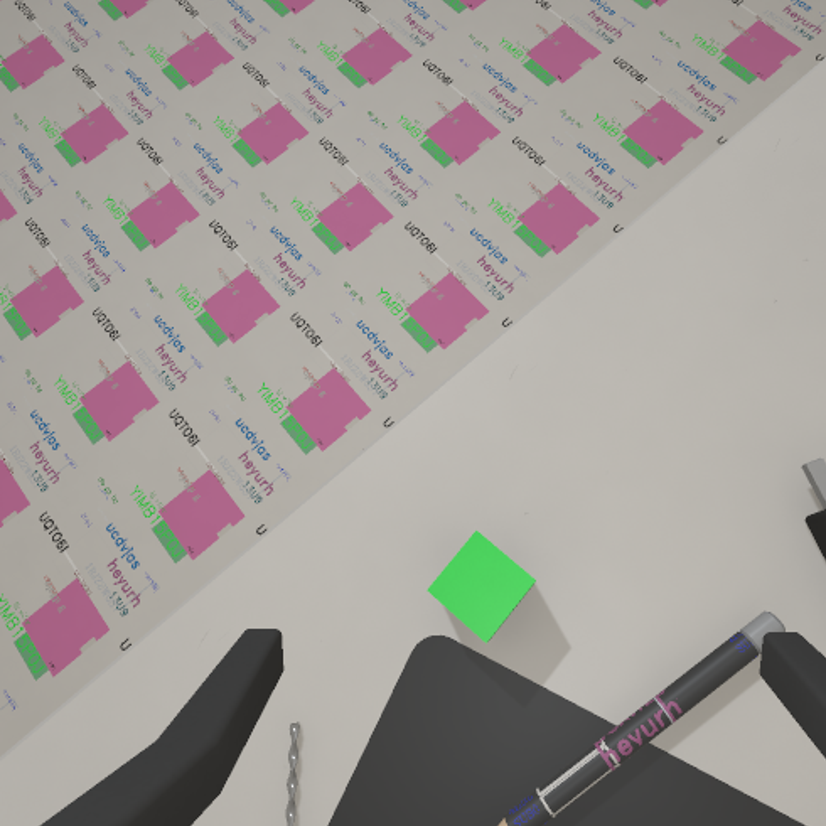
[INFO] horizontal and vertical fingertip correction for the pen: 4.1 centimeters to the right, then 7.2 centimeters down
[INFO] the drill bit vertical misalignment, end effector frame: 10.2 centimeters down
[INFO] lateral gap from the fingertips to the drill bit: 6.9 centimeters to the left
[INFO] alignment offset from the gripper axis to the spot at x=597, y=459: 3.8 centimeters to the right, then 0.6 centimeters up
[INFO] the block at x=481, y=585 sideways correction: 0.6 centimeters to the left
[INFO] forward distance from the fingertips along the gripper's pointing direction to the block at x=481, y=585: 8.1 centimeters
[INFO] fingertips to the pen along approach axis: 7.1 centimeters
